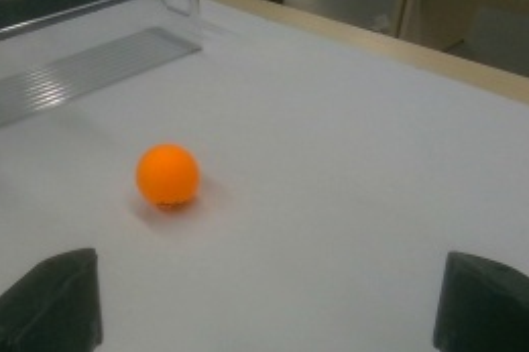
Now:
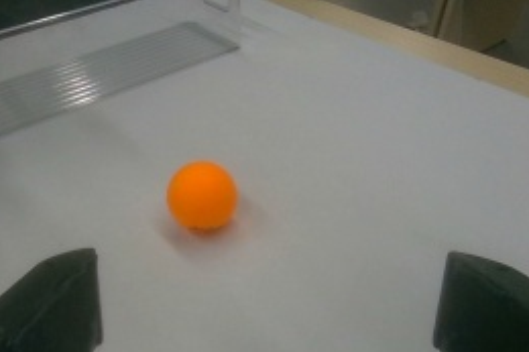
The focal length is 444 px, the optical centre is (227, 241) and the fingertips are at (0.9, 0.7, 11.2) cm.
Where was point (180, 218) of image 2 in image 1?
[148, 196]
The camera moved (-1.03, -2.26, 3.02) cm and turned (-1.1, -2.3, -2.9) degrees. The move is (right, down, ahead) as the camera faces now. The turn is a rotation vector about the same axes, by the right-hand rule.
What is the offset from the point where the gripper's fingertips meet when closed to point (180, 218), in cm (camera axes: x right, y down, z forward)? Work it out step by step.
Match in image 1: (148, 196)
Lens distortion: small
Corrected for the turn = (148, 196) rotated by (1.1, 2.3, 2.9) degrees = (169, 184)
Parallax in y = 184 − 218 = -34 px
Pixels from centre = 184 − 241 = -57 px
Depth = (focal length × move down − pixels from centre × move ahead) / parallax = (444 × (-2.26) − (-57) × 3.02) / (-34) = (-1003.44 − (-172.14)) / (-34) = -831.3 / (-34) = 24.4 cm
Right of the camera = (x − centre x) × depth / focal length = (180 − 227) × 24.4 / 444 = -2.6 cm
Down from the camera = (y − centre y) × depth / focal length = (218 − 241) × 24.4 / 444 = -1.3 cm
From the fingertips = (right, down, depth) − fingertips = (-2.6, -1.3, 24.4) − (0.9, 0.7, 11.2) = (-3.5, -2.0, 13.2) cm
Between the fingers? no
